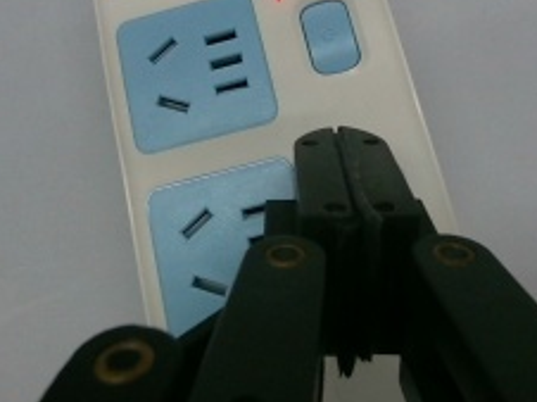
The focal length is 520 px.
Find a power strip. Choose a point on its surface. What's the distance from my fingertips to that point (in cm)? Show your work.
Where the fingertips would meet: at (338, 170), depth ≈ 11.4 cm
Power strip: at (250, 74), depth ≈ 12.0 cm
Forward = object depth - fingertip depth = 12.0 - 11.4 = 0.6 cm
Right of the fingertips ≈ -2.0 cm
Down from the fingertips ≈ -2.2 cm
Straight-line distance = √(forward² + right² + down²) = √(0.6² + (-2.0)² + (-2.2)²) = 3.0 cm
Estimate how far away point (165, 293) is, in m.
0.111
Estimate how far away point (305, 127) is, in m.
0.117
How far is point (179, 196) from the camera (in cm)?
11.6
